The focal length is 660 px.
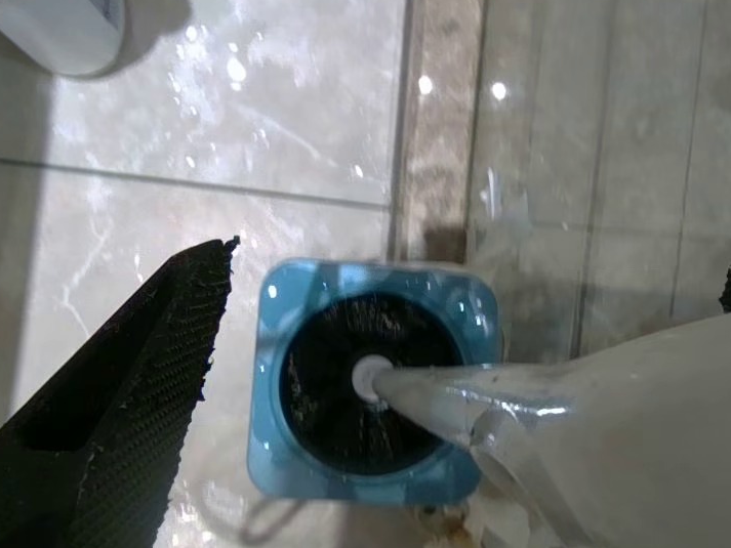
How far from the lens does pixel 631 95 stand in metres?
0.460

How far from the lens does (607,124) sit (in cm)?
45.7

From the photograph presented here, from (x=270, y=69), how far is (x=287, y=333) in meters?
0.245

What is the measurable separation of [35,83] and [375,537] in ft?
1.248

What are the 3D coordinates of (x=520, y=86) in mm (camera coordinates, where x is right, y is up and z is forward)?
(102, 123, 432)

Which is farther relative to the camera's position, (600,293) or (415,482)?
(600,293)

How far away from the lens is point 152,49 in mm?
452

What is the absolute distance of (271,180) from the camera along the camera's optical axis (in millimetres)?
457

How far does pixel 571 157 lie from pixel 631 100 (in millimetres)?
61

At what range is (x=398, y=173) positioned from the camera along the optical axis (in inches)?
18.23

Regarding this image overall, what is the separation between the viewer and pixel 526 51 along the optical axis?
1.427 feet

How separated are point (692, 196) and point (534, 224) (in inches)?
4.86

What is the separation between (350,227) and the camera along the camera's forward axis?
45.9cm

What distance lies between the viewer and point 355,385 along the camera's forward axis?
285mm

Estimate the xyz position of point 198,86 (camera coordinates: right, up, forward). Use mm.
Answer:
(-110, 124, 454)

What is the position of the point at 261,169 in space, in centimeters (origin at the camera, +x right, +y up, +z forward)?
(-6.9, 7.0, 45.7)

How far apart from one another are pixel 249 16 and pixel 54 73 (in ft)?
0.423

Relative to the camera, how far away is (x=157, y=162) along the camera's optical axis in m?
0.451

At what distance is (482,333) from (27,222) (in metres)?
0.317

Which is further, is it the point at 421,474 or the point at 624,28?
the point at 624,28

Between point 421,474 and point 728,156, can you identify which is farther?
point 728,156
